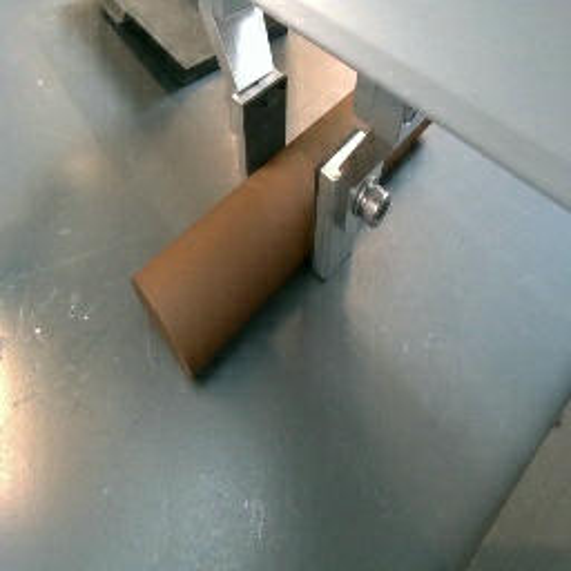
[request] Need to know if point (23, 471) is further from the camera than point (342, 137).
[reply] No.
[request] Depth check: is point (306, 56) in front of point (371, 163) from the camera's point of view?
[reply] No.
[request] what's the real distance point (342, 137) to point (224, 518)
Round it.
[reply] 12 cm.
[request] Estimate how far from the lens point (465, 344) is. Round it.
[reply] 13 cm.
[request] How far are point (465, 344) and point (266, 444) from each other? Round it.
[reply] 8 cm.
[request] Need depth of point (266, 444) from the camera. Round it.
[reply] 11 cm.
